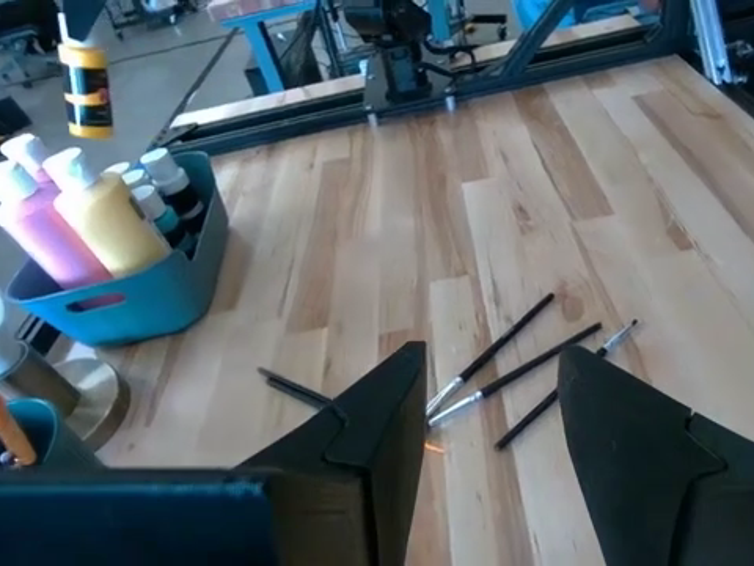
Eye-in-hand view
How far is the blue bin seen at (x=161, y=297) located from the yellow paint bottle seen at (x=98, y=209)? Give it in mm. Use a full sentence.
As the crow flies, the blue bin seen at (x=161, y=297) to the yellow paint bottle seen at (x=98, y=209) is 84mm.
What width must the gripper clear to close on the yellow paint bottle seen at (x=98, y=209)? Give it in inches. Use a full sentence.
The real width of the yellow paint bottle seen at (x=98, y=209) is roughly 1.9in.
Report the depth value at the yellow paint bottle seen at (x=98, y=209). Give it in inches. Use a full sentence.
The distance between the lens and the yellow paint bottle seen at (x=98, y=209) is 14.8in.
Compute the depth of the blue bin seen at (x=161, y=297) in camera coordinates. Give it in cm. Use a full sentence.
Relative to the camera, the blue bin seen at (x=161, y=297) sits at a depth of 42.2cm.
